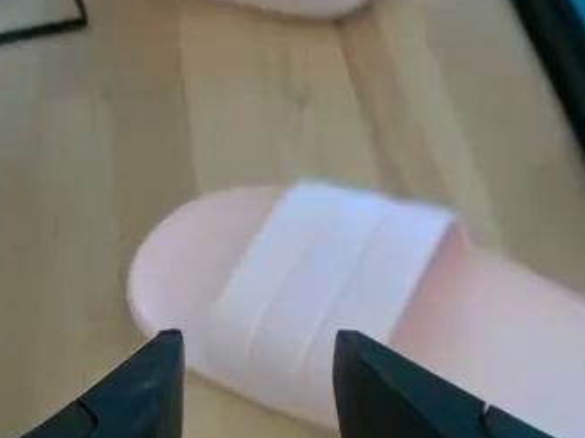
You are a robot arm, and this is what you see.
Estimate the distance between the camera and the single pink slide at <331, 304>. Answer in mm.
228 mm
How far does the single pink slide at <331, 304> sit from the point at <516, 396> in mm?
91 mm
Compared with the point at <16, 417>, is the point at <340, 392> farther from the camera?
No
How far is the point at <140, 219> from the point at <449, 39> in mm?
202 mm
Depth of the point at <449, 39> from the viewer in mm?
350 mm
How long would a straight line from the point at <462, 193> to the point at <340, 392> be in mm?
230 mm
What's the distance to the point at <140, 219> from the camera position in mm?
302 mm
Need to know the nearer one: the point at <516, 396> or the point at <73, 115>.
The point at <516, 396>
